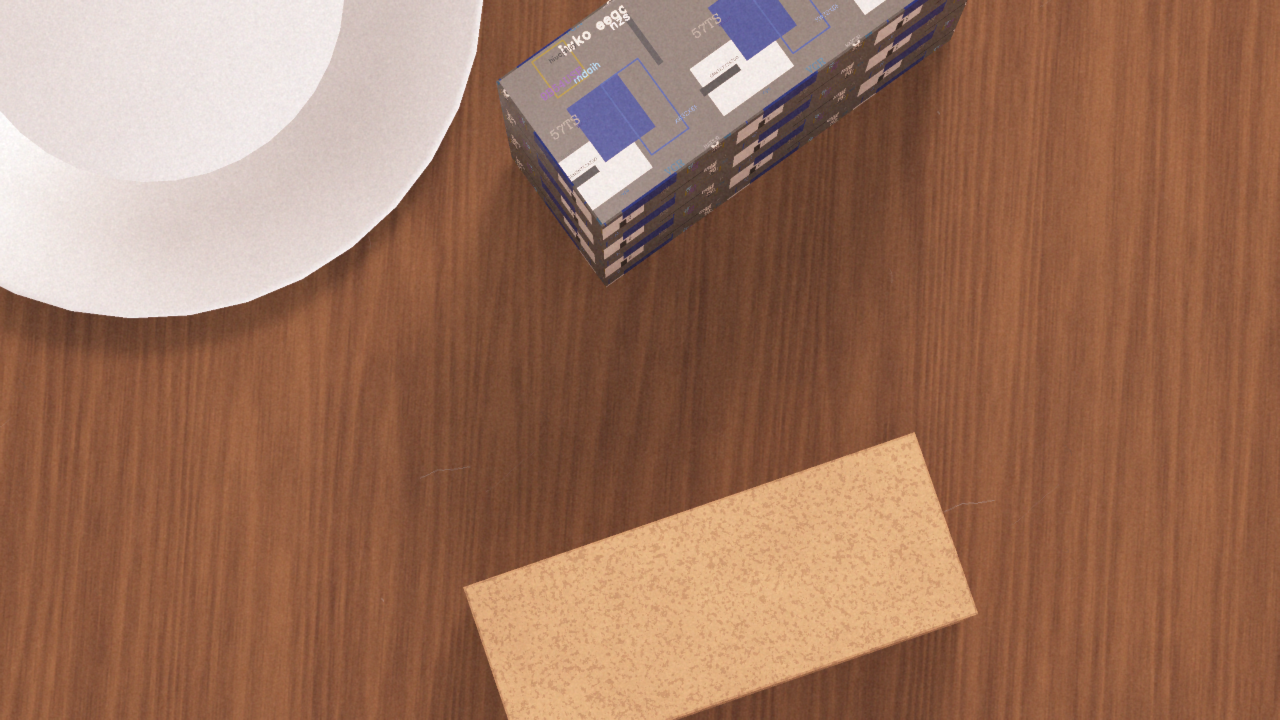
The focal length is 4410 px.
lens-to-box at (727, 595) distance (metres) ... 1.66
estimated depth of point (522, 595) (metres) ... 1.66
point (534, 693) depth estimate (metres) ... 1.66
measured depth of point (910, 178) (metres) ... 1.77
distance point (253, 58) to point (582, 74) (metres) ... 0.24
